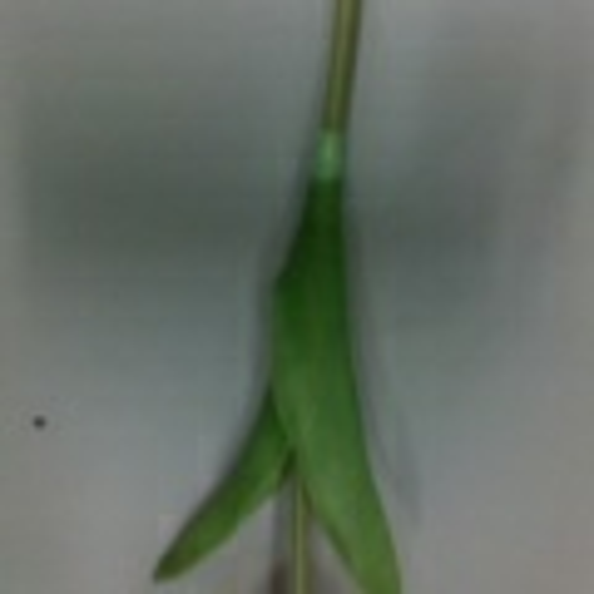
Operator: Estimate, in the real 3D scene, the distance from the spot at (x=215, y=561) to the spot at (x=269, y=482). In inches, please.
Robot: 1.4
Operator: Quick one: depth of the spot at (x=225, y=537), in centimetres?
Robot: 19.8
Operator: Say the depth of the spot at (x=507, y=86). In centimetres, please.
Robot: 15.9
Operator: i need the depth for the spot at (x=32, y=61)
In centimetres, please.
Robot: 16.0
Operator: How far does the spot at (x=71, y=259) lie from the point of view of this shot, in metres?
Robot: 0.177
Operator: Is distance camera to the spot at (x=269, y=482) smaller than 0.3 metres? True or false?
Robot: True.
